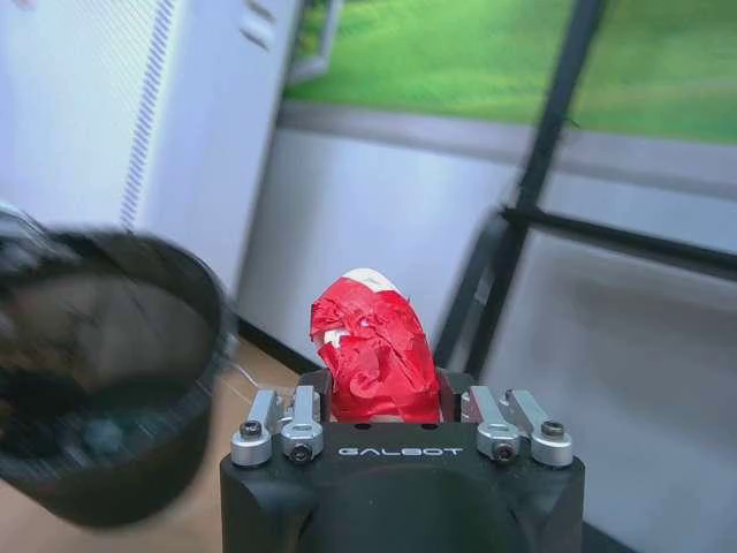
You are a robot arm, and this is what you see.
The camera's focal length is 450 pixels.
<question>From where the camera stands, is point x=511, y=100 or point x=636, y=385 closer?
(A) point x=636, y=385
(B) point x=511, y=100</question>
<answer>A</answer>
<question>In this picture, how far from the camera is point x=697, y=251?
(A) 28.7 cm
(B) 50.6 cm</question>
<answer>B</answer>
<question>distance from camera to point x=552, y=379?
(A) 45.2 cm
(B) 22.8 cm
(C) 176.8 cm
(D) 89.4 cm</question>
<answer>D</answer>
